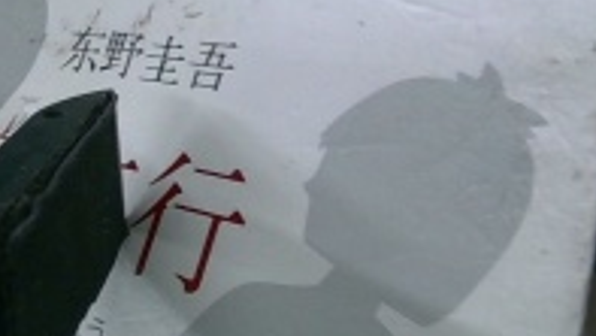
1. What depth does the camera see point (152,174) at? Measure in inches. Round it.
Roughly 4 in.
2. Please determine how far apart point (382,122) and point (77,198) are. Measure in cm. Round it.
Just about 4 cm.
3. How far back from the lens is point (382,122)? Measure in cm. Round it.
Roughly 10 cm.
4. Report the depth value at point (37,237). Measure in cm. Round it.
It's about 7 cm away.
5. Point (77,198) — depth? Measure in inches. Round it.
3 in or so.
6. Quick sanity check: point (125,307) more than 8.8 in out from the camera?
no
